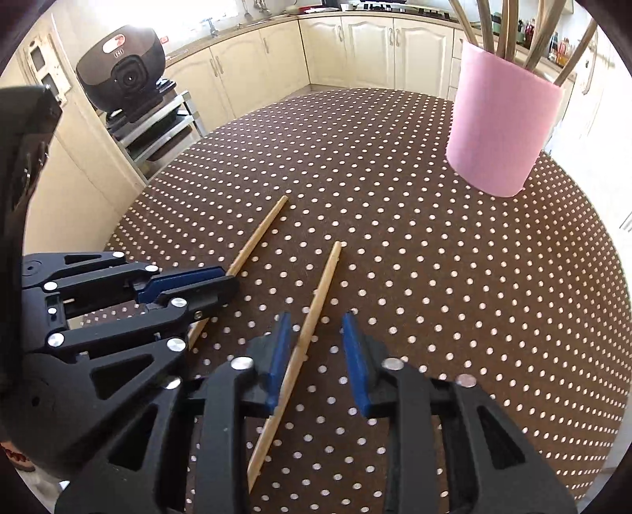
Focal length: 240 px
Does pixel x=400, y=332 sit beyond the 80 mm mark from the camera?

yes

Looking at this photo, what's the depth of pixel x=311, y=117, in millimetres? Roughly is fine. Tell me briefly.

By my estimate, pixel x=311, y=117 is 237 mm from the camera.

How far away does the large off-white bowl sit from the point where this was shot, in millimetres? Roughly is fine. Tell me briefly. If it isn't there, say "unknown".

unknown

